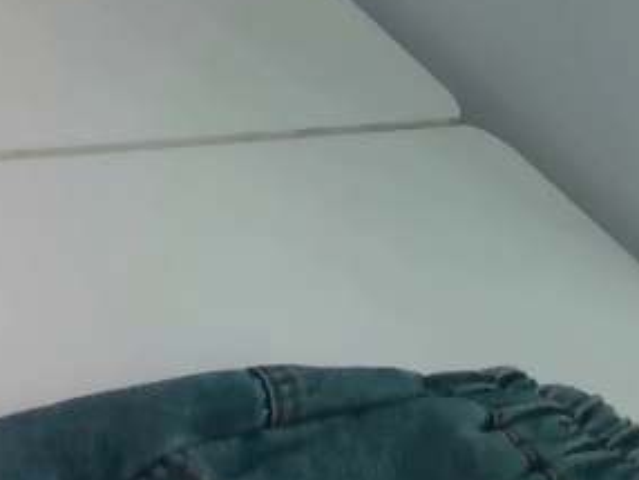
(1) Tell me whether the point at x=573, y=23 is closer to the camera than the point at x=206, y=416.
Options: No | Yes
Solution: No
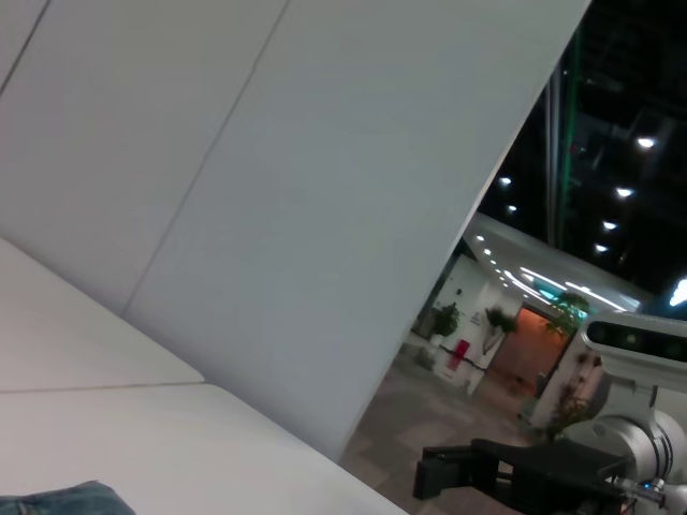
(2) Tell me whether the point at x=59, y=275 is closer to the camera than the point at x=31, y=396.
Options: Yes | No
Solution: No
